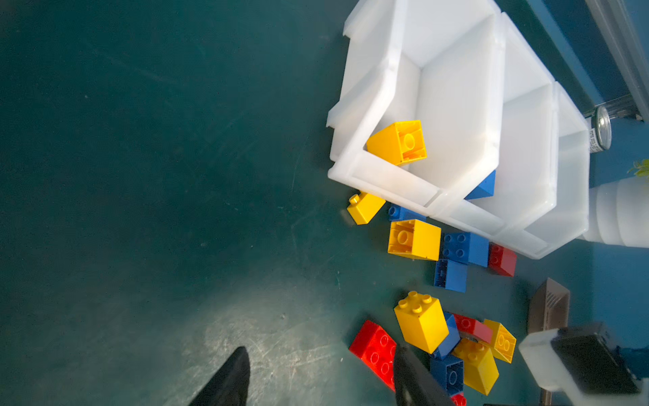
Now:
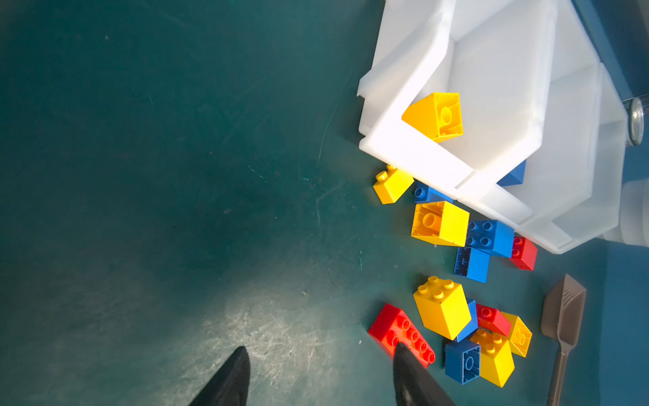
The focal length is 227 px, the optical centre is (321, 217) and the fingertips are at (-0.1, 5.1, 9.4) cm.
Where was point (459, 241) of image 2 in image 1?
[432, 255]
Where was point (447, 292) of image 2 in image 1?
[425, 306]
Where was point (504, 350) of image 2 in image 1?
[487, 357]
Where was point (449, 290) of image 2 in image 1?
[427, 304]
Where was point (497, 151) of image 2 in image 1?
[458, 171]
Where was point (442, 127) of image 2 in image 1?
[406, 152]
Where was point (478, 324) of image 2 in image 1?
[460, 335]
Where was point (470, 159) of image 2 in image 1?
[436, 179]
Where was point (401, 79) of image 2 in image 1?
[360, 115]
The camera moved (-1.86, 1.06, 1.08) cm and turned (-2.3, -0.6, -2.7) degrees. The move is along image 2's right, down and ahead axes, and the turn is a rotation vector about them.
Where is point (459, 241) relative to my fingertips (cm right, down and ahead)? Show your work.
In image 1: (432, 255)
Lens distortion: small
Corrected for the turn = (432, 255) rotated by (2.3, 0.6, 2.7) degrees = (433, 251)
Parallax in x = 433 - 459 = -26 px
Pixels from centre = 433 - 321 = 112 px
Depth = (focal length * move right - pixels from centre * move ahead) / parallax = (227 * (-1.86) - 112 * 1.08) / (-26) = (-422.22 - 120.96) / (-26) = -543.18 / (-26) = 20.9 cm
Right of the camera: about 12.7 cm
Down from the camera: about 2.0 cm
Offset = (right, down, depth) - fingertips = (12.7, 2.0, 20.9) - (-0.1, 5.1, 9.4) = (12.8, -3.1, 11.5) cm
Between the fingers? no
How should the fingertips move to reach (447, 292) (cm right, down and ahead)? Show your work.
In image 1: (425, 306)
Lens distortion: small
Corrected for the turn = (425, 306) rotated by (2.3, 0.6, 2.7) degrees = (422, 301)
Parallax in x = 422 - 447 = -25 px
Pixels from centre = 422 - 321 = 101 px
Depth = (focal length * move right - pixels from centre * move ahead) / parallax = (227 * (-1.86) - 101 * 1.08) / (-25) = (-422.22 - 109.08) / (-25) = -531.3 / (-25) = 21.3 cm
Right of the camera: about 11.8 cm
Down from the camera: about 6.5 cm
Offset = (right, down, depth) - fingertips = (11.8, 6.5, 21.3) - (-0.1, 5.1, 9.4) = (11.9, 1.4, 11.9) cm
Between the fingers? no
